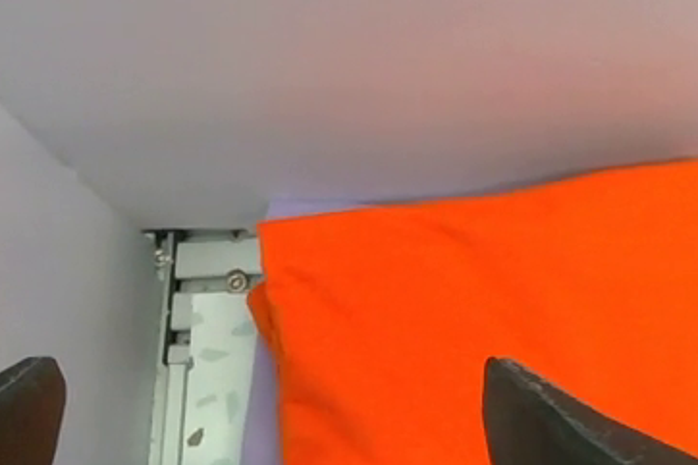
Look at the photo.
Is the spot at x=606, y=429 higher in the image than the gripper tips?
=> no
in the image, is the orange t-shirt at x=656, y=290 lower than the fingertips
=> no
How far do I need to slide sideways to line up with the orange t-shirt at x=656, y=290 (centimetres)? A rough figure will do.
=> right: 15 centimetres
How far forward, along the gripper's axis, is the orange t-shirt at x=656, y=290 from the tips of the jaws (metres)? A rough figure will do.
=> about 0.11 metres
